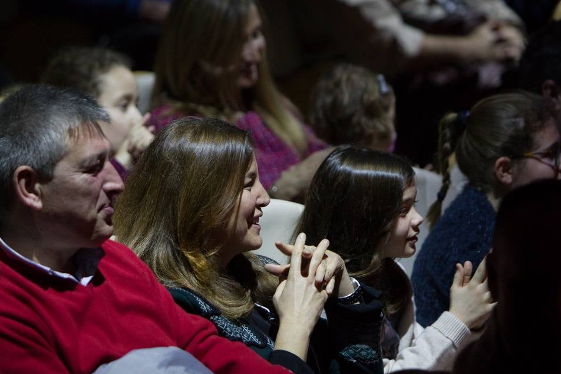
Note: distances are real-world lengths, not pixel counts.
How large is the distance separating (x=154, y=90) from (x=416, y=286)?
1.61 metres

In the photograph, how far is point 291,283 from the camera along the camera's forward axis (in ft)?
12.3

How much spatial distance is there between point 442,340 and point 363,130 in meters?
2.49

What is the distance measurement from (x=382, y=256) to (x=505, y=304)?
5.67ft

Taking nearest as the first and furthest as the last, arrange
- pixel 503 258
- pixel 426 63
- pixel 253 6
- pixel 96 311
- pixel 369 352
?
pixel 503 258, pixel 96 311, pixel 369 352, pixel 253 6, pixel 426 63

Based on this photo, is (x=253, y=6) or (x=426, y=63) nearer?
(x=253, y=6)

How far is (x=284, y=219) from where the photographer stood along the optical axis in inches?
178

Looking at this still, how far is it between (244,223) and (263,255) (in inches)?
23.1

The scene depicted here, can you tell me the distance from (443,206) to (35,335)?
8.11ft

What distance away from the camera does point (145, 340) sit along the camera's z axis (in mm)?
3256

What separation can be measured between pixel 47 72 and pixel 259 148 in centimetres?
71

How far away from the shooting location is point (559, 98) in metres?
6.06

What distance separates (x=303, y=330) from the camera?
3.67m

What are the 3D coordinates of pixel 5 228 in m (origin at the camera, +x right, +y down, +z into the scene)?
(-0.48, 0.07, 3.31)

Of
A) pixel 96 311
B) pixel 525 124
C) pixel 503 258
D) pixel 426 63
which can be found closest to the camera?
pixel 503 258

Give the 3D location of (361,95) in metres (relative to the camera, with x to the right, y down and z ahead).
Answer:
(0.28, -0.31, 6.53)

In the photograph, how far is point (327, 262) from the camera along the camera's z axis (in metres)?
3.81

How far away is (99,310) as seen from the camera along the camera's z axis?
3.27m

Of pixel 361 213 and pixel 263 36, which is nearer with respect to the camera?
pixel 361 213

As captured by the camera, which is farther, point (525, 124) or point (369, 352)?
point (525, 124)

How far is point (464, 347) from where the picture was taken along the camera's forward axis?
2.88 m

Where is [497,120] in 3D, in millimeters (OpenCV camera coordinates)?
(591, -180, 5236)

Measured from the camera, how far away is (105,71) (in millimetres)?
5801
